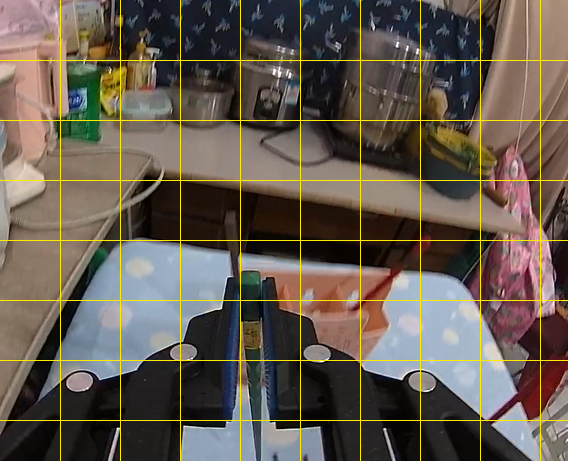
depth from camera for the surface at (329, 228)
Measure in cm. 92.8
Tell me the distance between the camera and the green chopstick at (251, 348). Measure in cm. 12.5
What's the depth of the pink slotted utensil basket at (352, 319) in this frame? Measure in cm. 32.8
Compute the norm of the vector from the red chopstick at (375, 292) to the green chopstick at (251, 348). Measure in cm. 23.2
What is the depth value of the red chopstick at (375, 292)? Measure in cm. 33.1
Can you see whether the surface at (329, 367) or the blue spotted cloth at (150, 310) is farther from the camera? blue spotted cloth at (150, 310)
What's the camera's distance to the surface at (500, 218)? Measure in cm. 88.6
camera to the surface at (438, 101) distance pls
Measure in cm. 96.2
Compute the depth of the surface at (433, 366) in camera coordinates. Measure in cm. 45.6
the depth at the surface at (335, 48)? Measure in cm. 107.4
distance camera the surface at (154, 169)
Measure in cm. 67.8
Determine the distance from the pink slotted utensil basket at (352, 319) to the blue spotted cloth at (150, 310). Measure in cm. 28.0
